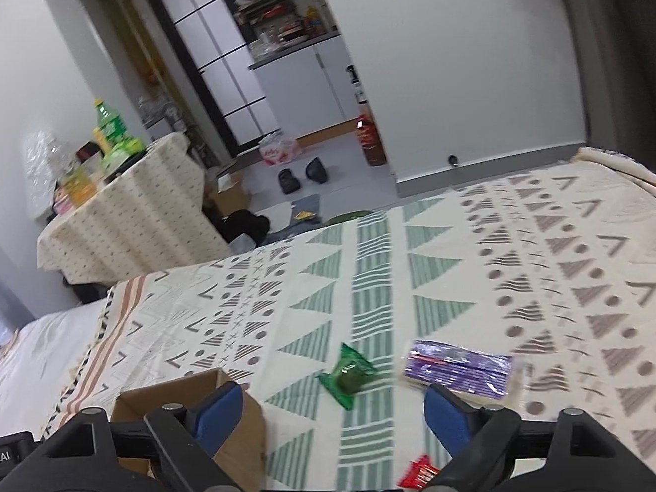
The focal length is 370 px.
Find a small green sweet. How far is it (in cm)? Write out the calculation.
Position in the image: (353, 371)
Edge pixels: (332, 395), (362, 356)
Span in the image = sqrt((362 - 332)^2 + (395 - 356)^2) = 49 px
Physical span ≈ 5.2 cm
Depth = focal length * physical span / span in the image = 370 * 5.2 / 49 = 39.3 cm
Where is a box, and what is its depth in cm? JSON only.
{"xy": [240, 456], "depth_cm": 30.3}
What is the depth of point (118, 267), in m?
0.89
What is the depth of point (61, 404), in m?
0.60
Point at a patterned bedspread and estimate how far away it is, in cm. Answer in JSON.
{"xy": [566, 268], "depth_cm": 37.8}
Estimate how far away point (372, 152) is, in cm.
186.3
